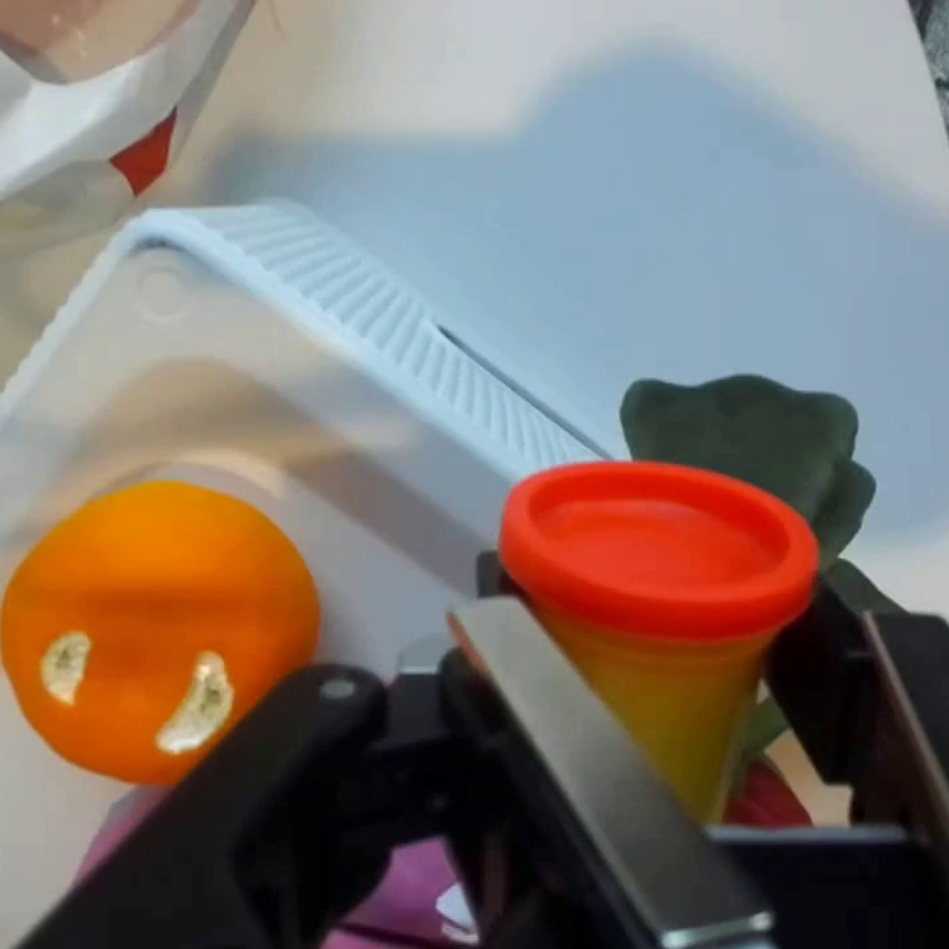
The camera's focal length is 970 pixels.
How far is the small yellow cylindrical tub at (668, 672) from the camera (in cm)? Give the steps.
Physical size ≈ 4.1 cm
Opposite edges: (500, 561), (762, 669)
Size in pixels = √((762 - 500)² + (669 - 561)²) = 283 px
Depth = focal length × physical size / size in pixels = 970 × 4.1 / 283 = 14.1 cm
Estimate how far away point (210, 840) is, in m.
0.087
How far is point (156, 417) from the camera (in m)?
0.259
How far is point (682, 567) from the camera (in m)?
0.149
